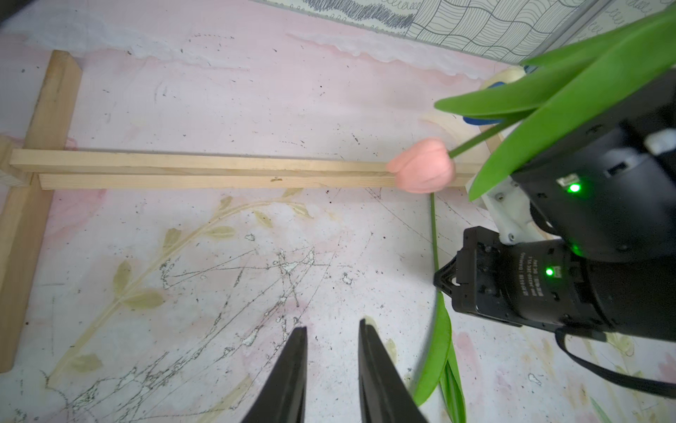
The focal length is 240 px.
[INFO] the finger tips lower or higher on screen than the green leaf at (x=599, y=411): higher
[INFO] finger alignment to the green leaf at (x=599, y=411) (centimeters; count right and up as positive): (32.4, -25.1)
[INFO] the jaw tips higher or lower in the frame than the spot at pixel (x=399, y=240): lower
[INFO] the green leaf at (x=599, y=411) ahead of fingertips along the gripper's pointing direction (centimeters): 8.9
